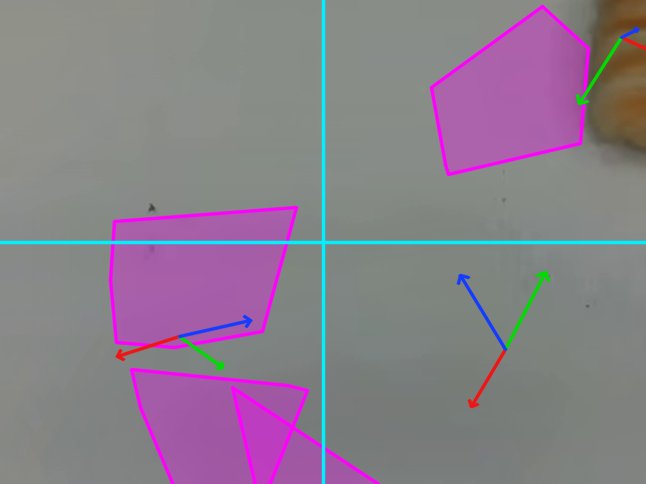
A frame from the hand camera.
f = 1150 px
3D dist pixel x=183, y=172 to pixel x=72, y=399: 115mm
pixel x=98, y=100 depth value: 544mm
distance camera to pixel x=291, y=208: 508mm
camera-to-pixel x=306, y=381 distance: 465mm
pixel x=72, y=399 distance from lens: 468mm
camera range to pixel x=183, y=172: 521mm
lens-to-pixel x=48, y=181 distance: 523mm
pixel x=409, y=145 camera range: 520mm
